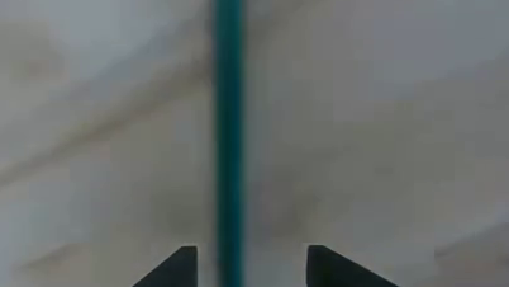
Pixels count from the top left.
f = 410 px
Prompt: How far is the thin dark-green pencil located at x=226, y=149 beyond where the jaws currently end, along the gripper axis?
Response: Roughly 13 mm ahead of the tips.

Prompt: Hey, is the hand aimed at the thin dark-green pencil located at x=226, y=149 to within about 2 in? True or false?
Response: True

